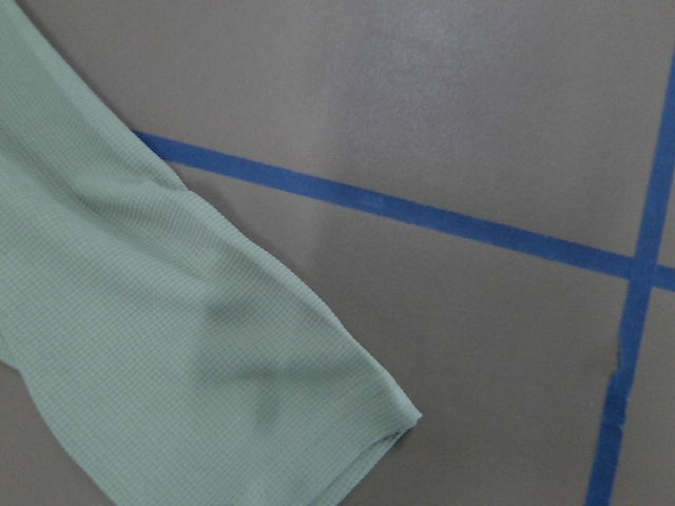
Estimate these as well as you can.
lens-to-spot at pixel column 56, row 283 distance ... 8.2 inches
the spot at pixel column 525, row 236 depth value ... 8.4 inches
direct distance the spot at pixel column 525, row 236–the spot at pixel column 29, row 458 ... 9.2 inches
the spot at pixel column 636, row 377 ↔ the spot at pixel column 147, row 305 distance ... 8.2 inches
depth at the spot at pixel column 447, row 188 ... 8.5 inches
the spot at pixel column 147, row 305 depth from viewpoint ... 8.1 inches
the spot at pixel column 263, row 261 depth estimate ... 8.2 inches
